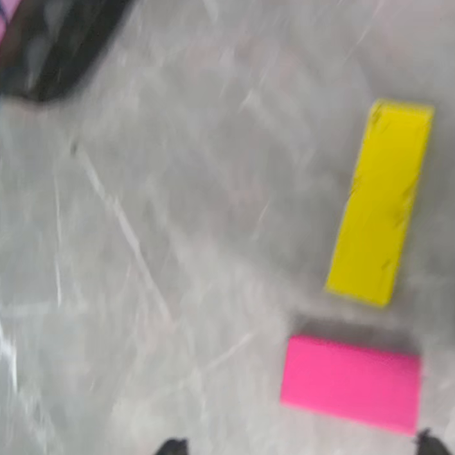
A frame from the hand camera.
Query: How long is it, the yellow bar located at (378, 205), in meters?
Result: 0.088 meters end to end.
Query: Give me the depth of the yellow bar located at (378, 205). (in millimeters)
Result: It's about 197 millimeters away.
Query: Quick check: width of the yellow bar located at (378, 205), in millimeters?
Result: 28 millimeters wide.
